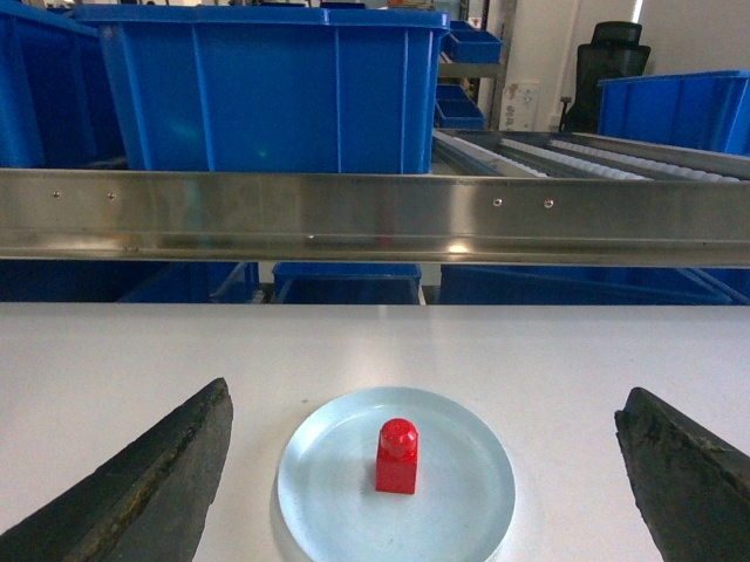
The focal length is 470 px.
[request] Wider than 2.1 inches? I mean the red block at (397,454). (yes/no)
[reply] No
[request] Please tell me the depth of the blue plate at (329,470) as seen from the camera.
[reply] Around 14.8 inches
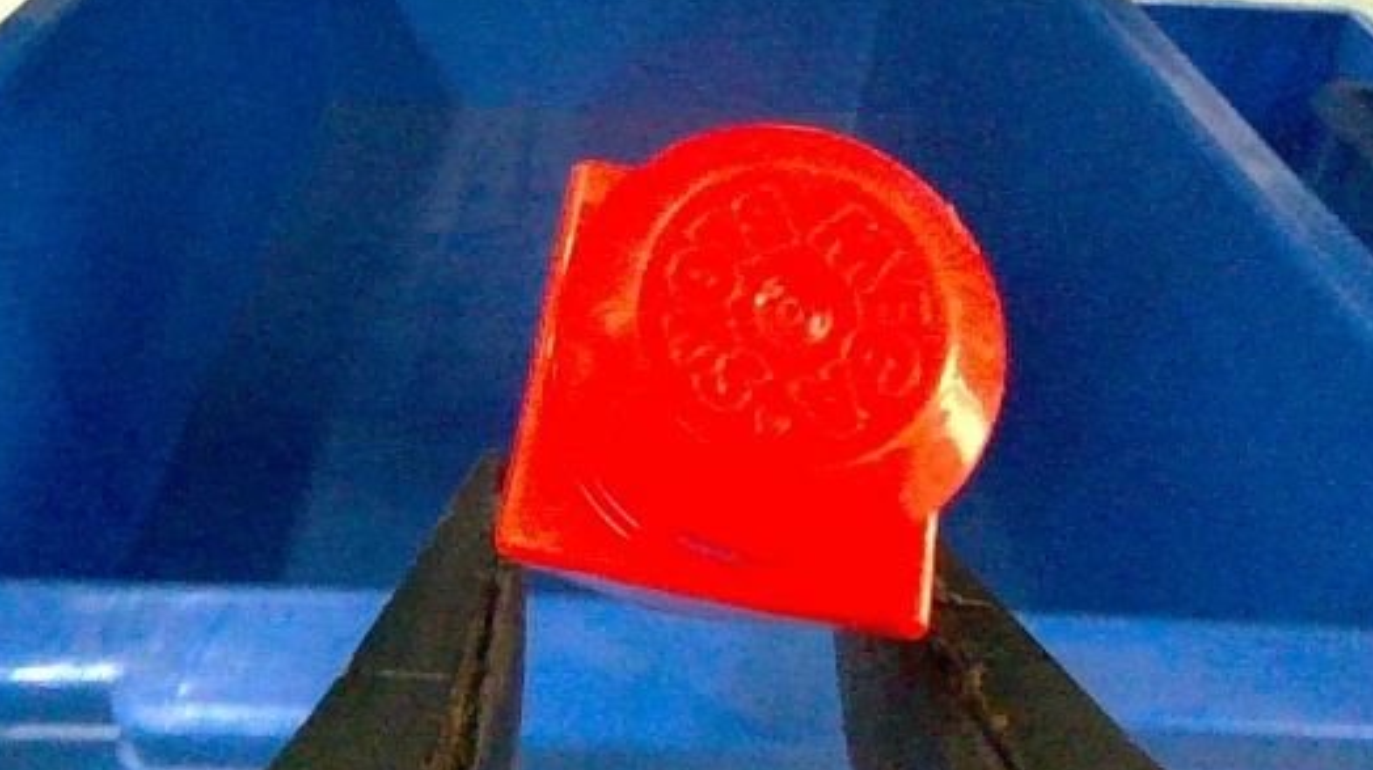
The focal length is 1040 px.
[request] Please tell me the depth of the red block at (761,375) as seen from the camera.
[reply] Around 2.7 inches
